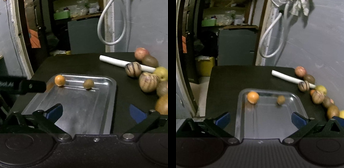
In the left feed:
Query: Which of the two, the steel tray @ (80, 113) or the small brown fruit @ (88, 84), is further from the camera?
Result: the small brown fruit
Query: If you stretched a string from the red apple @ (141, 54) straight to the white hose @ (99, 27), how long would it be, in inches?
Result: 11.9 in
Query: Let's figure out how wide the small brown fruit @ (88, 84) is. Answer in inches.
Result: 1.2 in
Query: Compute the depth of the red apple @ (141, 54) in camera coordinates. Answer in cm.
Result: 40.9 cm
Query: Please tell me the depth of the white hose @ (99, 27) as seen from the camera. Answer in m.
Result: 0.578 m
